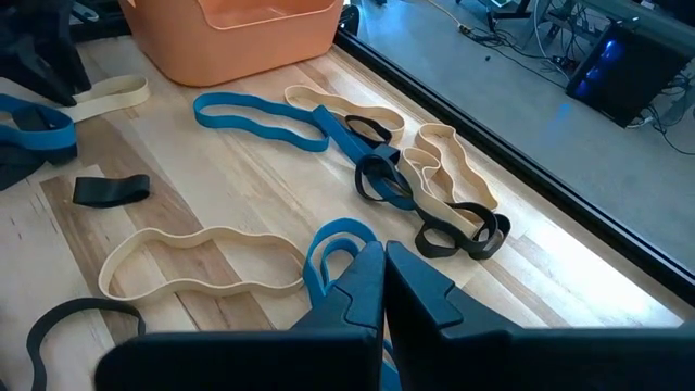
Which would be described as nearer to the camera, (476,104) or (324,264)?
(324,264)

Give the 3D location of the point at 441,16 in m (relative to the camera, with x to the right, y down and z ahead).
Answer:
(0.780, -1.581, 3.096)

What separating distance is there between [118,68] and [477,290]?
0.467m

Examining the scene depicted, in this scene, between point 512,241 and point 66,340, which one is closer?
point 66,340

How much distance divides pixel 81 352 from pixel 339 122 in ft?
0.980

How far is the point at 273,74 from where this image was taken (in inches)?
18.36

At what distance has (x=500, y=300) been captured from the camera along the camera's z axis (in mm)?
302

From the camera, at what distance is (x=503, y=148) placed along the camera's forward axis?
0.422 meters

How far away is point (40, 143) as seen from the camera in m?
0.290

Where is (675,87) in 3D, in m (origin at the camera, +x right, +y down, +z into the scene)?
(2.260, -0.759, 2.448)

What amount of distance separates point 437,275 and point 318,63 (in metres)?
0.476

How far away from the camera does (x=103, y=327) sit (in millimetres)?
234

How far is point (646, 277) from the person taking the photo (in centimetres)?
34.8

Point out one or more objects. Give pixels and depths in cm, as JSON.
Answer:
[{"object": "black frame rail", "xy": [476, 133], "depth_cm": 43.5}]

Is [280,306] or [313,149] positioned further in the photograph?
[313,149]

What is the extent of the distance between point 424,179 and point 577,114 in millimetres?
2566

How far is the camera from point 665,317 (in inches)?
12.56

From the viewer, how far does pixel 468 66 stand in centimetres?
255.8
